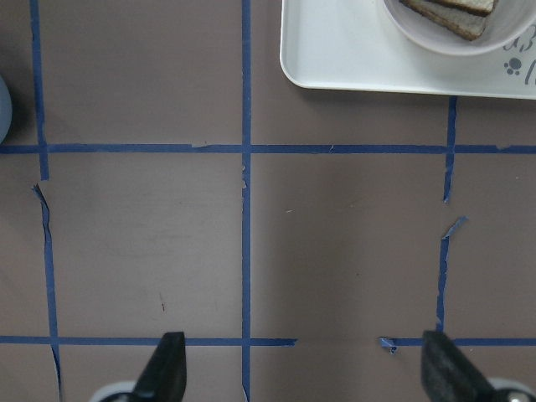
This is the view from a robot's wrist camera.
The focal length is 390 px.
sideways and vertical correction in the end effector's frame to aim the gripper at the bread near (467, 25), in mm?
Move 202 mm to the right and 221 mm up.
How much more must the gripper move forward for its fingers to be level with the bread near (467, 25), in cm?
Roughly 29.4 cm.
